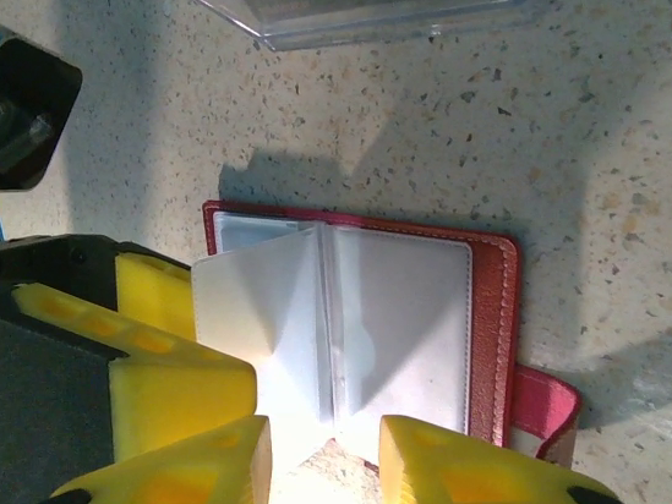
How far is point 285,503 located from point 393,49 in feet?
0.759

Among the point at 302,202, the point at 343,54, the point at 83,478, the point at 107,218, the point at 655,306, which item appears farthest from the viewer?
the point at 107,218

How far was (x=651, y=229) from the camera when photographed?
0.117 metres

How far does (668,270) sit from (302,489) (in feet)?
0.650

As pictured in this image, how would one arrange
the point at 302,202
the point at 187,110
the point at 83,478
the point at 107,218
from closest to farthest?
the point at 83,478 → the point at 302,202 → the point at 187,110 → the point at 107,218

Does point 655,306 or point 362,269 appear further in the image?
point 362,269

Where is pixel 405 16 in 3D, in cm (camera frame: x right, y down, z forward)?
(2.1, -7.2, 14.8)

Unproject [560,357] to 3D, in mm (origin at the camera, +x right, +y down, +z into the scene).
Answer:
(64, 30, 139)

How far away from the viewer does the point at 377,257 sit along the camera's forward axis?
0.557 feet

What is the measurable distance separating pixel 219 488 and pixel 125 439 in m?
0.047

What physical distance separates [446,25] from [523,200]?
5.5 cm

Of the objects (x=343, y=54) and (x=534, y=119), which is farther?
(x=343, y=54)

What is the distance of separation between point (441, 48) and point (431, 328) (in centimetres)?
8.7

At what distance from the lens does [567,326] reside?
0.444ft

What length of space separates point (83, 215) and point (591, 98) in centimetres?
36.4

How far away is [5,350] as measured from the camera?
97mm

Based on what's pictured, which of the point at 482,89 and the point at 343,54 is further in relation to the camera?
the point at 343,54

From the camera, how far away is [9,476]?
0.334 feet

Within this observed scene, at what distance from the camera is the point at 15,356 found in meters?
0.097

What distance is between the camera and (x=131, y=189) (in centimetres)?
30.3

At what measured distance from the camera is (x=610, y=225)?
0.404 feet

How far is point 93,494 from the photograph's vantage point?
0.061 m

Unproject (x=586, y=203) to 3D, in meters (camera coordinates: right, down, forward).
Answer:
(0.065, -0.012, 0.125)
